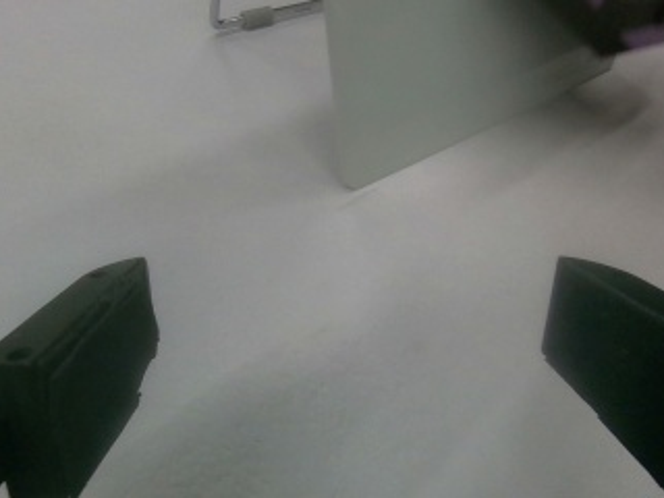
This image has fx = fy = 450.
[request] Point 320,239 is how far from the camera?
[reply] About 17.3cm.
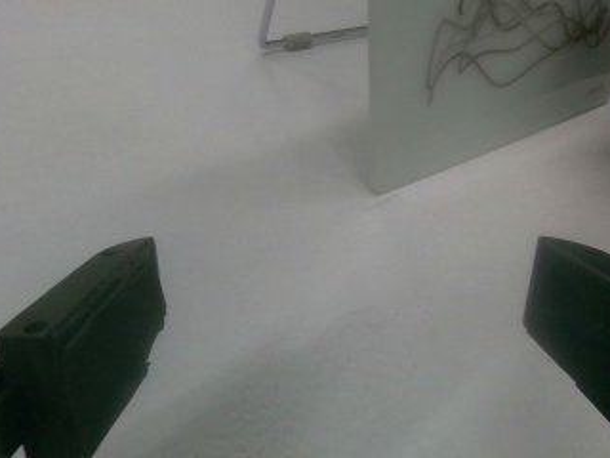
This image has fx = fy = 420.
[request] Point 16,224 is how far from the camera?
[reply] About 16.3cm.
